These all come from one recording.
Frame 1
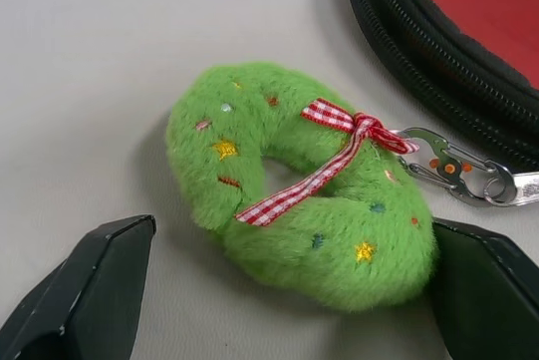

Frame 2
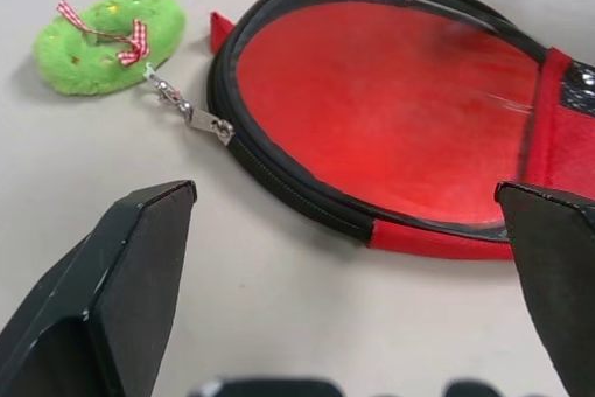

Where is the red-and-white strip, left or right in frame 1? Right
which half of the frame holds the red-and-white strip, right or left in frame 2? Left
